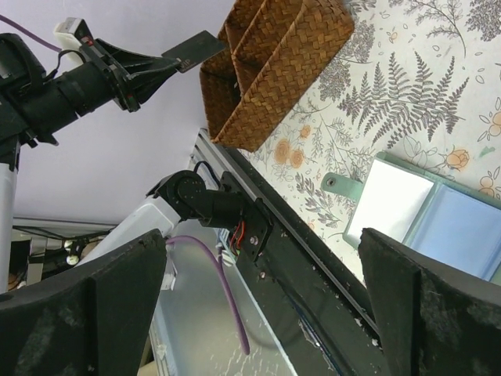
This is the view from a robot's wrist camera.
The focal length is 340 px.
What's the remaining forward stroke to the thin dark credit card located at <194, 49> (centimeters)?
roughly 40.6 cm
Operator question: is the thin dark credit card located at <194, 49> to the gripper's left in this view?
yes
